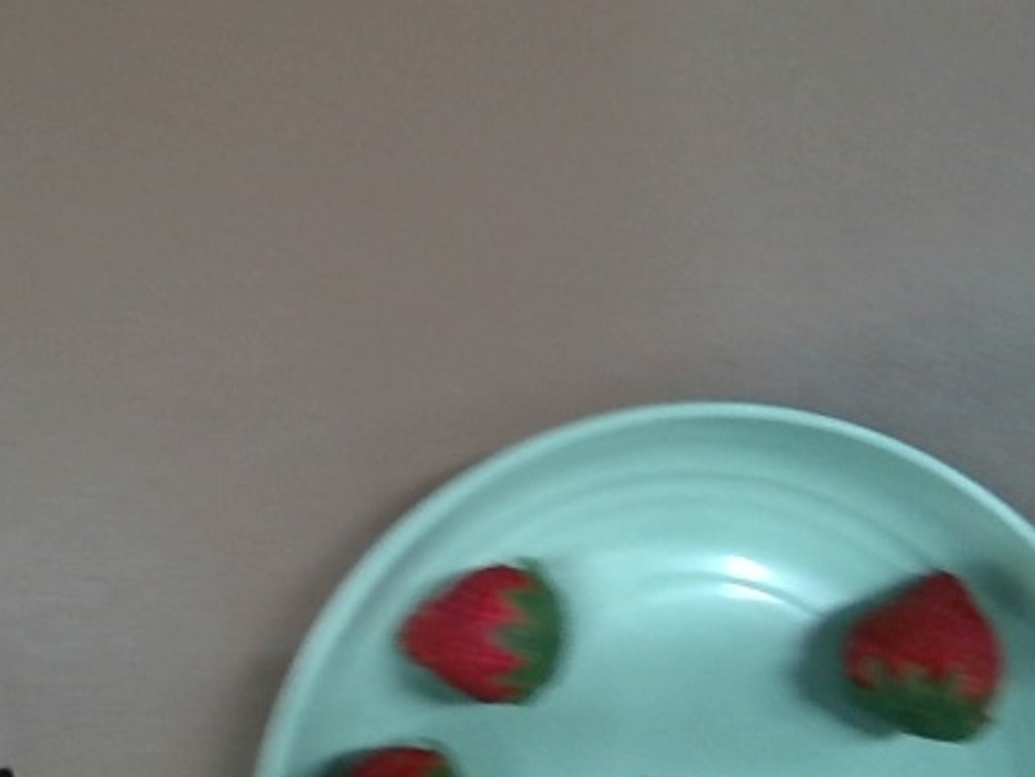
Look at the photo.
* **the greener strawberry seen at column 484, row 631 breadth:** 3 centimeters
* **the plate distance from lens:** 25 centimeters
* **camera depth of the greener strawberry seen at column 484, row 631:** 22 centimeters
